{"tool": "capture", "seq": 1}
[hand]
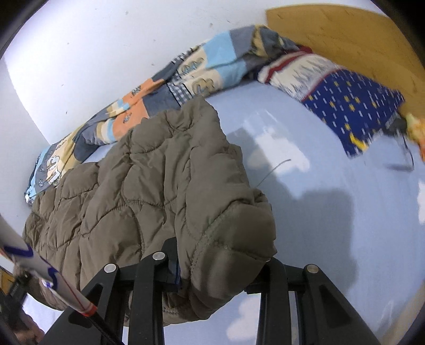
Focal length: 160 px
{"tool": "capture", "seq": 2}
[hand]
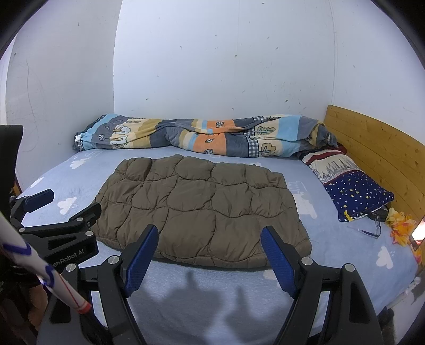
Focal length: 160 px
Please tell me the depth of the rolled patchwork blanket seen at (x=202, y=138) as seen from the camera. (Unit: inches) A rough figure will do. 34 inches
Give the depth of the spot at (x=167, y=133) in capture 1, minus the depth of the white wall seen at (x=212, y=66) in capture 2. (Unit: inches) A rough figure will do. -32 inches
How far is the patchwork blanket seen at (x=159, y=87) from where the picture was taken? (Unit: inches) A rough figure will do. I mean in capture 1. 23 inches
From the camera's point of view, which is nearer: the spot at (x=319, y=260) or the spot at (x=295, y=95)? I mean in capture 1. the spot at (x=319, y=260)
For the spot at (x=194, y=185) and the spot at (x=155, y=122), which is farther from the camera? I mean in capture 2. the spot at (x=155, y=122)
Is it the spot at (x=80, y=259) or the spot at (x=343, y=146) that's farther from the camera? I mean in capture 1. the spot at (x=343, y=146)
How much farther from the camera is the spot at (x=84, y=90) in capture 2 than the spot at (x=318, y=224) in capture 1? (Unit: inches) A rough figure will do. 23 inches
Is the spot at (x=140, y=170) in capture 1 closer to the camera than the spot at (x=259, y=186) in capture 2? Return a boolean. true
